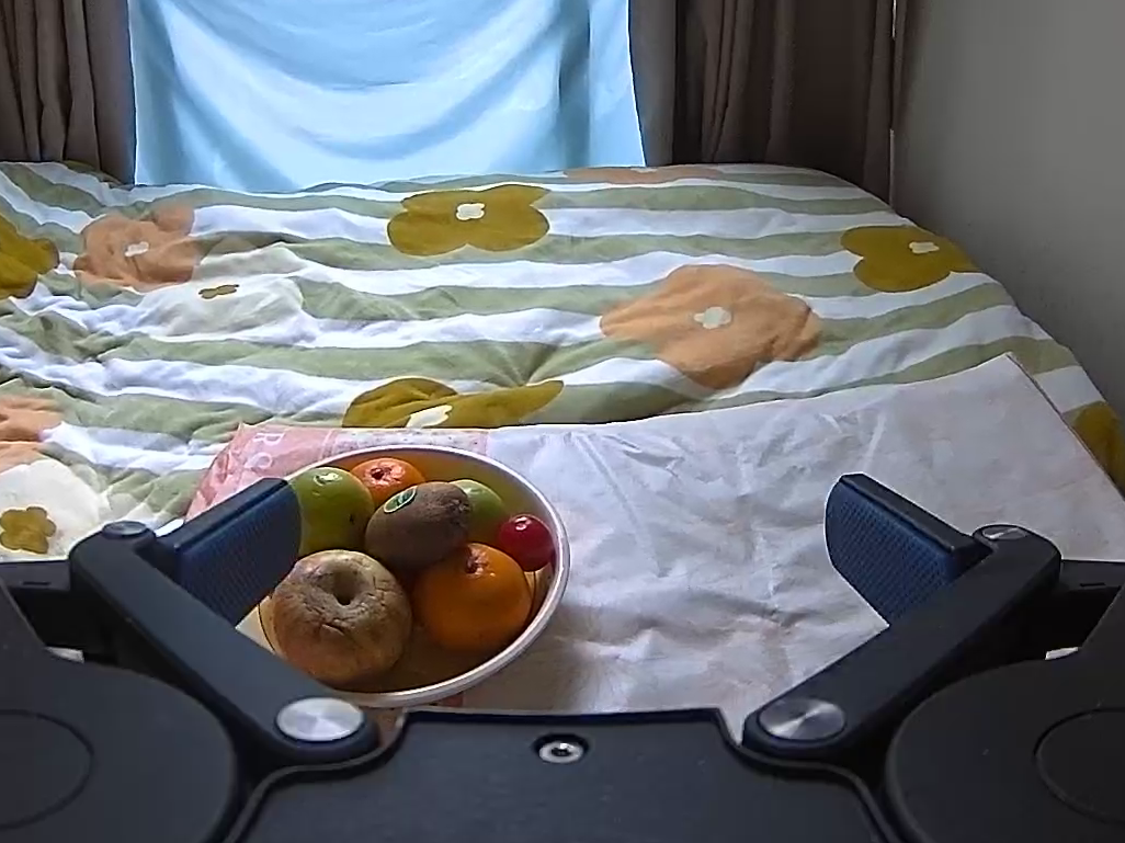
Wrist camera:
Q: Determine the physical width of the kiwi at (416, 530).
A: about 3.9 centimeters
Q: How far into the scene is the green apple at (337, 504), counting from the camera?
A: about 41.4 centimeters
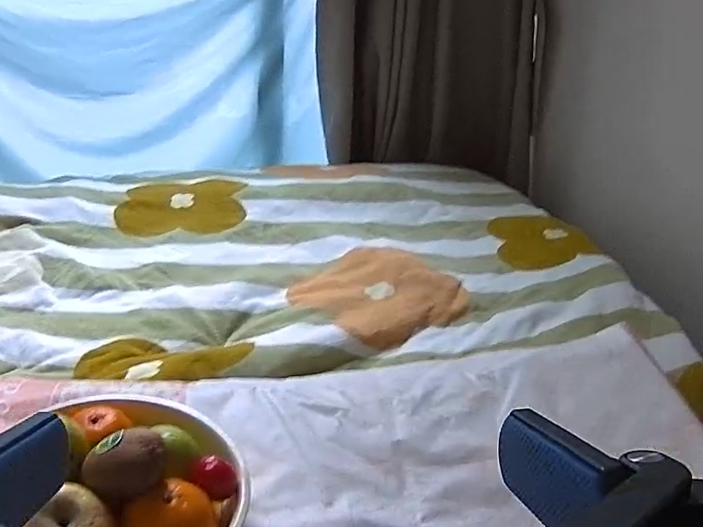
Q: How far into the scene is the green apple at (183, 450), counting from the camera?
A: about 43.9 centimeters
